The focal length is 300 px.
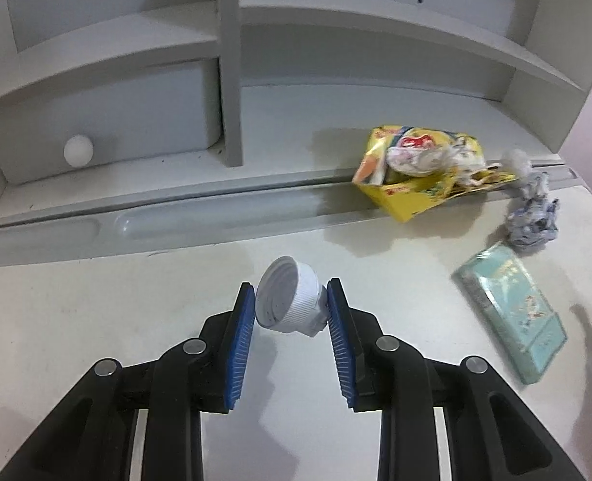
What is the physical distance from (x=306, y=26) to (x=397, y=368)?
33.4cm

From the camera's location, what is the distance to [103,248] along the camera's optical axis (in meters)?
0.173

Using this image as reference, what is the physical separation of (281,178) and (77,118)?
0.168m

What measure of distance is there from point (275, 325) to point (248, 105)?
0.246 meters

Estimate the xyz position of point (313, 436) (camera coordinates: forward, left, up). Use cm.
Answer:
(12.6, -0.9, -9.8)

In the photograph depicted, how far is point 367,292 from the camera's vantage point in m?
0.176

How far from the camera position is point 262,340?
6.05 inches

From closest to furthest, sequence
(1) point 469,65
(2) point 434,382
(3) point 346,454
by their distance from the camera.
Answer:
(2) point 434,382, (3) point 346,454, (1) point 469,65

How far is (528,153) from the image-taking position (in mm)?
309

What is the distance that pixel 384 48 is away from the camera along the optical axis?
0.305 metres

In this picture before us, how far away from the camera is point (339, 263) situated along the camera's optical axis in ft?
0.612

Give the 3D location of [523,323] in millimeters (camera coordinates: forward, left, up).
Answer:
(150, -152, -59)

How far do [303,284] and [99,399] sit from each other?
0.083m

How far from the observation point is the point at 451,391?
6.6 centimetres

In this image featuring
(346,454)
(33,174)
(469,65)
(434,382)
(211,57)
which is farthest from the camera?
(469,65)

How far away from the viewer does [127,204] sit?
197 mm

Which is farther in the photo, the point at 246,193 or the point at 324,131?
the point at 324,131

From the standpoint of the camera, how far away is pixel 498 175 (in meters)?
0.195

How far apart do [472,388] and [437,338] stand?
11.4cm

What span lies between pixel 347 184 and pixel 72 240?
0.216 meters

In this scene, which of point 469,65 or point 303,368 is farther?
point 469,65

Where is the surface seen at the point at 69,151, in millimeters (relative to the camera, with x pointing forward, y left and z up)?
(170, 172, 63)

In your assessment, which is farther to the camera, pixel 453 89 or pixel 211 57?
pixel 453 89
